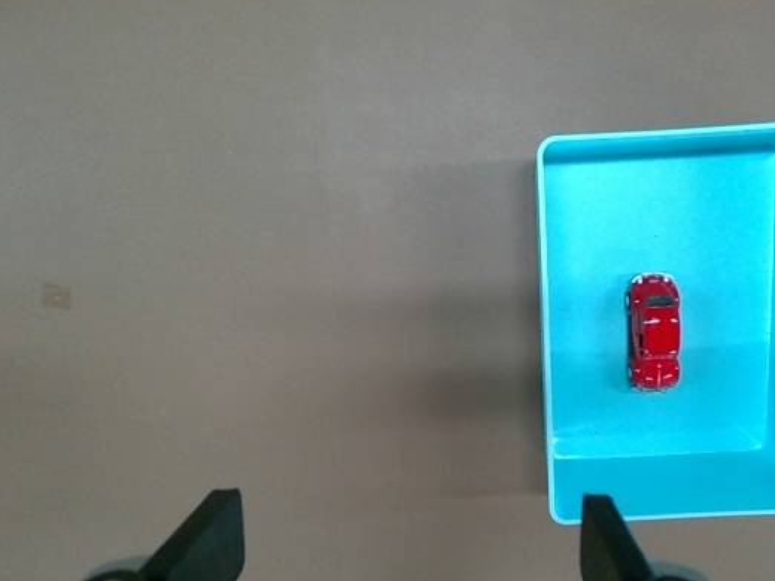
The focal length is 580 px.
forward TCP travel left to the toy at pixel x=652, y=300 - 35.4 cm
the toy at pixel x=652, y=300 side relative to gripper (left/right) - right
